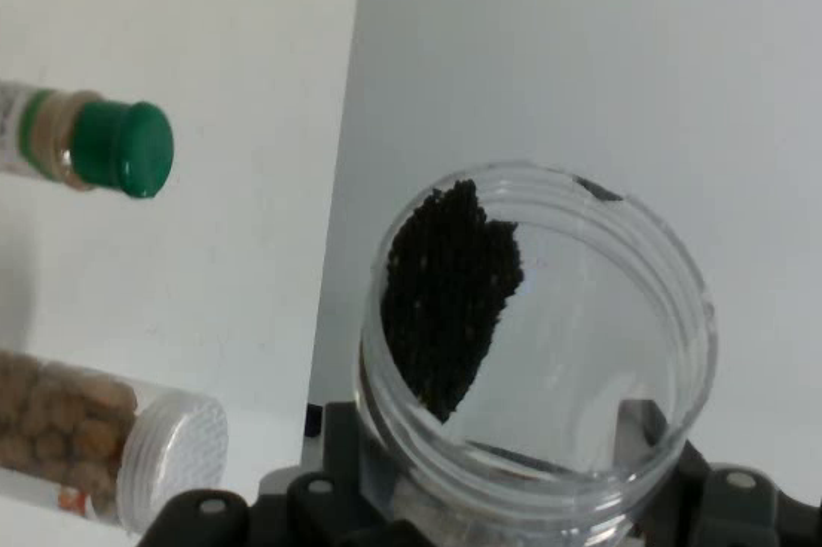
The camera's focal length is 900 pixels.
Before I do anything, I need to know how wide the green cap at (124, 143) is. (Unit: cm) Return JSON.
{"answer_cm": 3.8}
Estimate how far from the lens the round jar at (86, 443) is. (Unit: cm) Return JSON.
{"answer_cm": 37.1}
